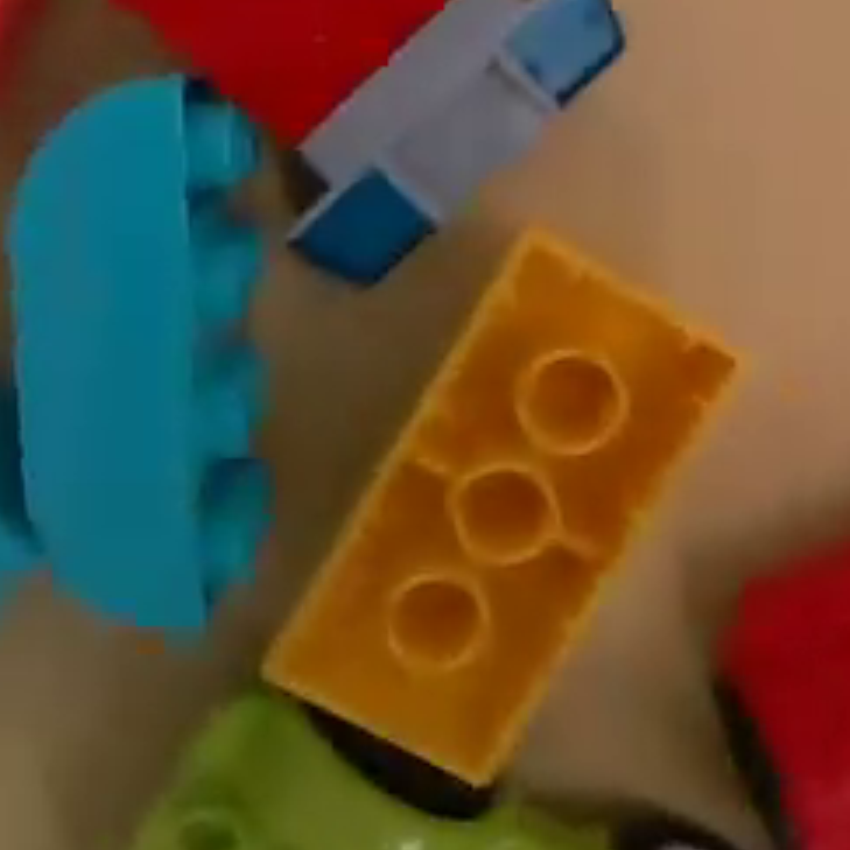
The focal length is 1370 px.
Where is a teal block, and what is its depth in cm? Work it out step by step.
Position in the image: (131, 250)
Endpoints: (128, 86), (150, 628)
Size in the image = √((150 - 128)² + (628 - 86)²) = 542 px
Physical size ≈ 6.2 cm
Depth = focal length · physical size / size in the image = 1370 · 6.2 / 542 = 15.7 cm
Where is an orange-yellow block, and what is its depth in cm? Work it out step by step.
Position in the image: (557, 418)
Endpoints: (373, 730), (635, 292)
Size in the image = √((635 - 373)² + (730 - 292)²) = 510 px
Physical size ≈ 6.3 cm
Depth = focal length · physical size / size in the image = 1370 · 6.3 / 510 = 16.9 cm
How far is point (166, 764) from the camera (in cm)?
19.5
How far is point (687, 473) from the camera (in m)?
0.190
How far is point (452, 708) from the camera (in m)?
0.169
